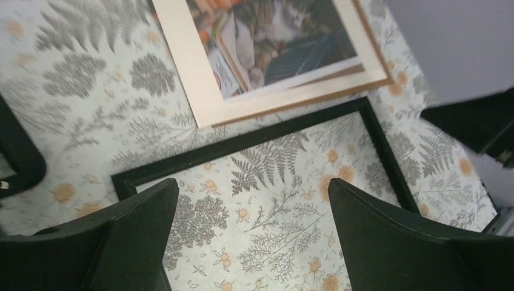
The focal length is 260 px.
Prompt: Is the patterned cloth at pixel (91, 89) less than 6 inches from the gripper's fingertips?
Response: No.

